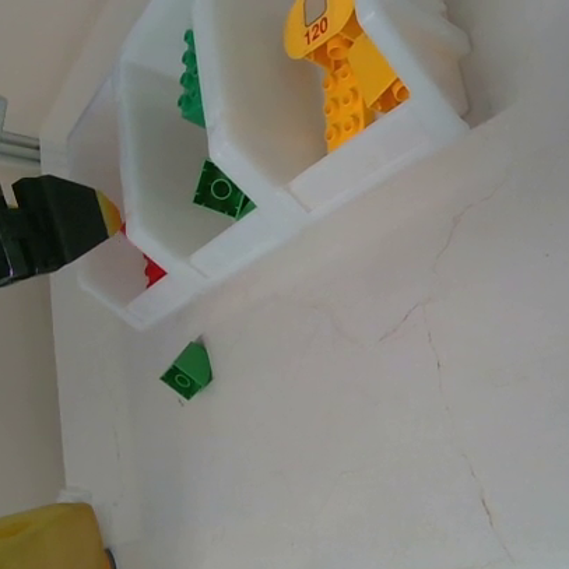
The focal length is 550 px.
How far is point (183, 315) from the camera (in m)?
0.493
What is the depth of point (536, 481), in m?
0.250
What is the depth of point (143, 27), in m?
0.366
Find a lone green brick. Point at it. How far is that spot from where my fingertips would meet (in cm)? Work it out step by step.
Where the fingertips would meet: pixel (371, 531), depth ~ 9.4 cm
Lone green brick: pixel (186, 371), depth ~ 44.2 cm
Forward = object depth - fingertip depth = 44.2 - 9.4 = 34.8 cm
Right of the fingertips ~ -14.4 cm
Down from the fingertips ~ -0.5 cm
Distance = sqrt(forward**2 + right**2 + down**2) = sqrt(34.8**2 + (-14.4)**2 + (-0.5)**2) = 37.7 cm
